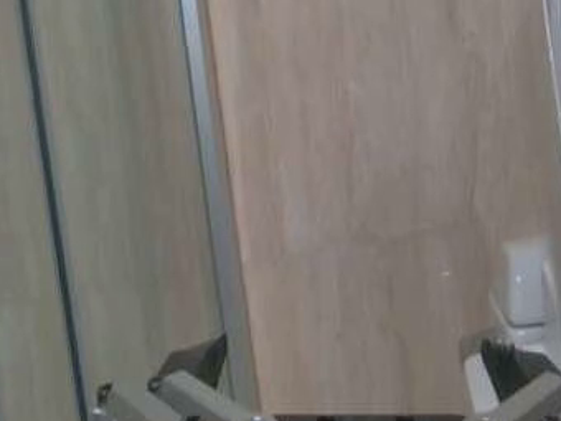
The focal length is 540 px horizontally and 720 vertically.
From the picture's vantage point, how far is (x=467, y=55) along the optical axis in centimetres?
74.9

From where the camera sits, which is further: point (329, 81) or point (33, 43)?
point (329, 81)

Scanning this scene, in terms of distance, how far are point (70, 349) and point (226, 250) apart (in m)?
0.353

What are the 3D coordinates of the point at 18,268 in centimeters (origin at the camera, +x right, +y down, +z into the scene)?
(-40.0, 6.6, 87.0)

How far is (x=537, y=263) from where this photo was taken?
1.959ft

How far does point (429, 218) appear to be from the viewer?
76.8 centimetres

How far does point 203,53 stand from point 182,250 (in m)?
0.214

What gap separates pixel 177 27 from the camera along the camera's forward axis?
2.552ft

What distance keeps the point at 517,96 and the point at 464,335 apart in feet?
0.890

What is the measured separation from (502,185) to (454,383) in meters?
0.227

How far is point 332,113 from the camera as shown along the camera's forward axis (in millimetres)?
790

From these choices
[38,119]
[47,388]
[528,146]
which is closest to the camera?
[38,119]

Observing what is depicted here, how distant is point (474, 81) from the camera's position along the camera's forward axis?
2.456 feet

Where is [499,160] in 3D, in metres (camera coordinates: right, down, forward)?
(0.317, -0.053, 0.747)

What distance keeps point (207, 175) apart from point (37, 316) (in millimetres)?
325

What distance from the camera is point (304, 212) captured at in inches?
31.63

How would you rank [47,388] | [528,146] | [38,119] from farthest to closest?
1. [47,388]
2. [528,146]
3. [38,119]

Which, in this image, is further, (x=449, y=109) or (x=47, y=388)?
(x=47, y=388)

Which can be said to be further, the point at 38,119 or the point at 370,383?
the point at 370,383

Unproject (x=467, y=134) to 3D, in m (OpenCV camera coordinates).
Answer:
(0.272, -0.083, 0.754)

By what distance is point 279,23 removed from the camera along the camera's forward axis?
0.799 meters

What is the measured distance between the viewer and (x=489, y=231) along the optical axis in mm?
753

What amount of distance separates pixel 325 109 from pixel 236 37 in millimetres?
158
